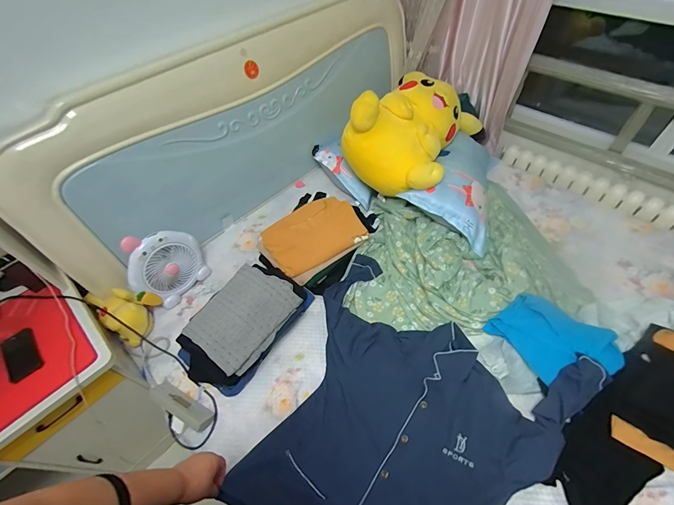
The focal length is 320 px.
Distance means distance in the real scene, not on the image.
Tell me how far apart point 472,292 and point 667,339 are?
1.880ft

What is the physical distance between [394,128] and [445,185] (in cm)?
30.2

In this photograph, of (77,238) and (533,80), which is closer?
(77,238)

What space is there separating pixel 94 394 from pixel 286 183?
1.155m

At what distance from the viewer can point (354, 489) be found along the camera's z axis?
2.757 feet

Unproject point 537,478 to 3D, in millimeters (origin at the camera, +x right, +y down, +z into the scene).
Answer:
(528, 596, 847)

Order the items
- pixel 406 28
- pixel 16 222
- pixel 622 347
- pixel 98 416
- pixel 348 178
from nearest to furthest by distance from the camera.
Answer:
pixel 16 222, pixel 98 416, pixel 622 347, pixel 348 178, pixel 406 28

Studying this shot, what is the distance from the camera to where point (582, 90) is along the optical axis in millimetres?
2089

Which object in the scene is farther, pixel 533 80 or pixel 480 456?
pixel 533 80

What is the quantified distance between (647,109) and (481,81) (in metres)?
0.741

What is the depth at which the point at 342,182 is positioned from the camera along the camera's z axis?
5.074 feet

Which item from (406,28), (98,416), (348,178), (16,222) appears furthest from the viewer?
(406,28)

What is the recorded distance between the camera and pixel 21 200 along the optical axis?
33.13 inches

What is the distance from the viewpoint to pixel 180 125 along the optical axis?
1094 millimetres

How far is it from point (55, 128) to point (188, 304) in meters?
0.684

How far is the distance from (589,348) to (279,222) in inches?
44.80

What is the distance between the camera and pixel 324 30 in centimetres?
148.8

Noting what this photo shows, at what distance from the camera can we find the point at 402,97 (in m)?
1.344

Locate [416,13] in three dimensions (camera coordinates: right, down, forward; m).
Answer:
(0.416, -1.244, 1.677)

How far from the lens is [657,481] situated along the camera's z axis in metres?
0.860

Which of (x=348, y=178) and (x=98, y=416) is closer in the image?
(x=98, y=416)

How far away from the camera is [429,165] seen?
1.251m

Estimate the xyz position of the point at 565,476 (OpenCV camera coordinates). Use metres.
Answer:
(0.610, 0.598, 0.857)
